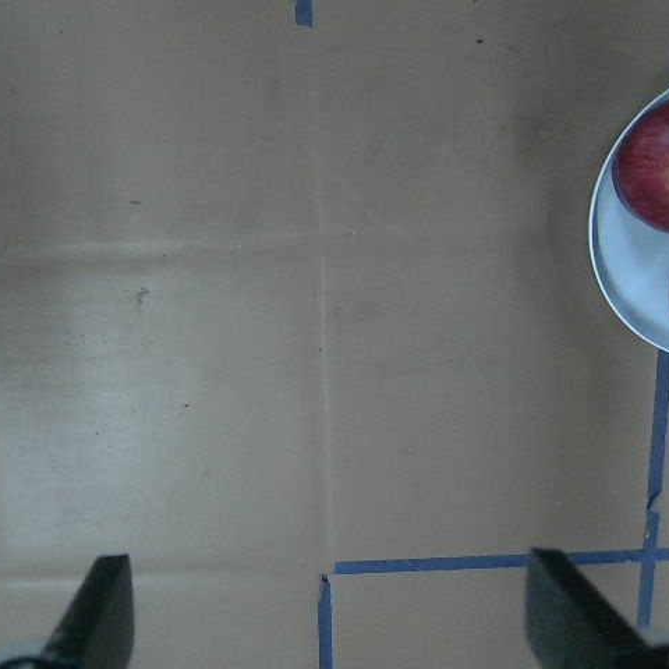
**Question:** Estimate how far the apple seen at (x=666, y=166) sits to the left or right of the gripper tips. I need it in cm. No need to be exact. Say it as you would aloud.
**Answer:** Right twenty centimetres.

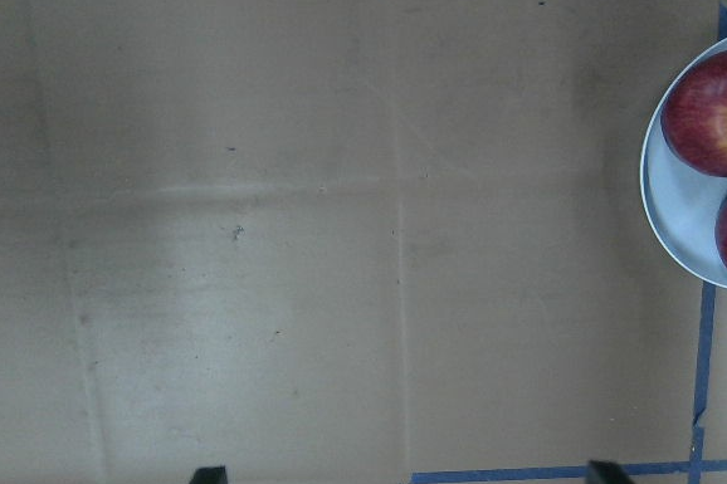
**Question:** Estimate how far the plate seen at (x=682, y=199) sits to the left or right of the gripper tips. I need it in cm. No need to be exact. Say it as you would aloud.
**Answer:** Right twenty-two centimetres.

